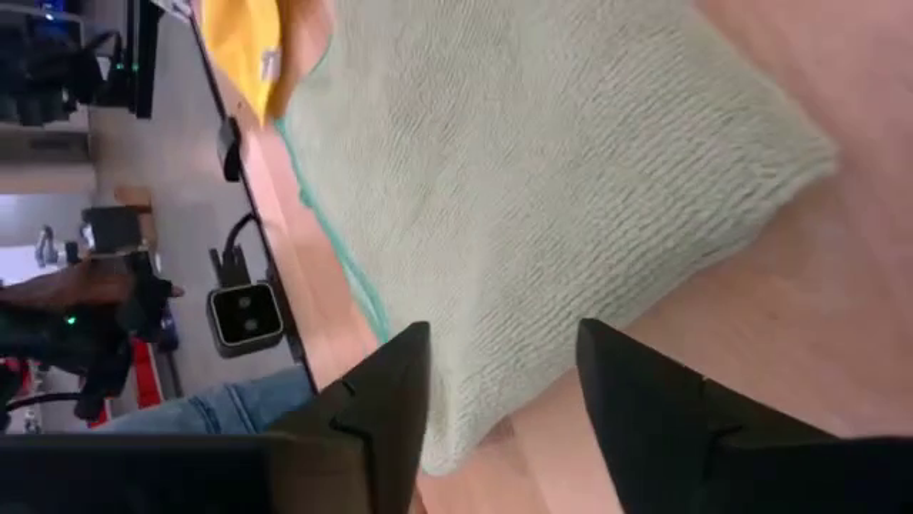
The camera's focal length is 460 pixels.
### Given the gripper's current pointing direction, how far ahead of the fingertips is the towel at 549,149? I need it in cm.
6 centimeters.

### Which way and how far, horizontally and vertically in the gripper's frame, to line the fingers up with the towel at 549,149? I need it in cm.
Right 2 centimeters, up 4 centimeters.

